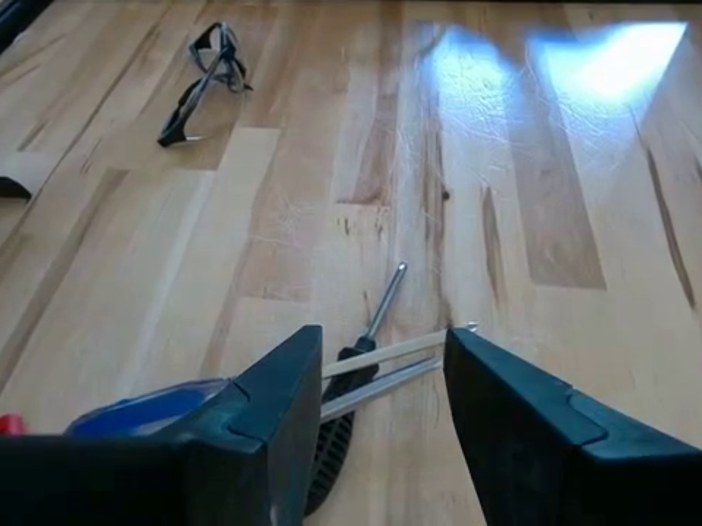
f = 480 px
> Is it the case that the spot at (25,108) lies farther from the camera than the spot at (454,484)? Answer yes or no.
Yes.
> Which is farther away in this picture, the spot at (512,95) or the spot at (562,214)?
The spot at (512,95), I'd say.
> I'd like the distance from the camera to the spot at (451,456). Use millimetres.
It's about 230mm away.
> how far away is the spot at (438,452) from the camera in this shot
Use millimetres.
Roughly 231mm from the viewpoint.
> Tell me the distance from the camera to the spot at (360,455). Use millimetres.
Estimated at 230mm.
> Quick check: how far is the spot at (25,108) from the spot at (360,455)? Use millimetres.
415mm or so.
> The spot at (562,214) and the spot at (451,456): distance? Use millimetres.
Roughly 183mm.
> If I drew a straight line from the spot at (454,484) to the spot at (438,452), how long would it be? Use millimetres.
Just about 16mm.
